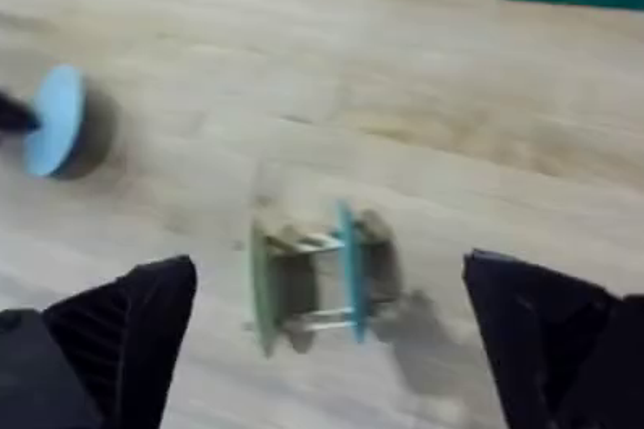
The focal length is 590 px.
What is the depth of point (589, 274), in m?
0.481
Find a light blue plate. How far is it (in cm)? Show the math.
Pixel: (50, 143)
Opposite edges: (42, 175), (69, 67)
Size in the image = sqrt((69 - 42)^2 + (175 - 67)^2) = 111 px
Actual size: about 11.1 cm
Distance from the camera = focal length * actual size / size in the image = 590 * 11.1 / 111 = 59.0 cm
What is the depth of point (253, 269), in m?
0.425
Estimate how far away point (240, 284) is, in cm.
55.0
